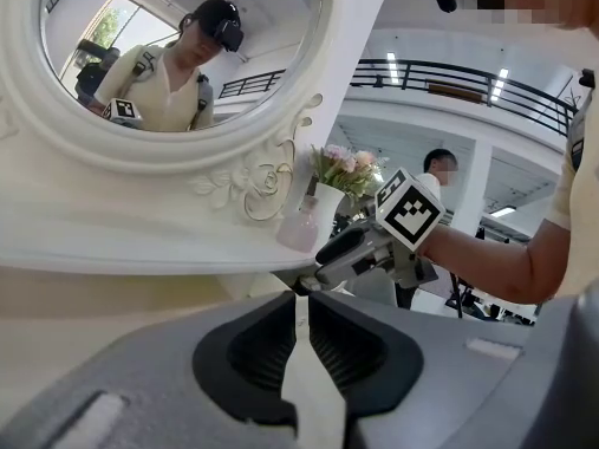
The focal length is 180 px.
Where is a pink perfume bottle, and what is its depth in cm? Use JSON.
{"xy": [298, 233], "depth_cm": 32.9}
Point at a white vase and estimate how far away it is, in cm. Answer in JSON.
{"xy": [329, 197], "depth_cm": 43.7}
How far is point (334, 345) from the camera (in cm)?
7.5
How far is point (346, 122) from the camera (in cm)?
281.7
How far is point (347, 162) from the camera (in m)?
0.394
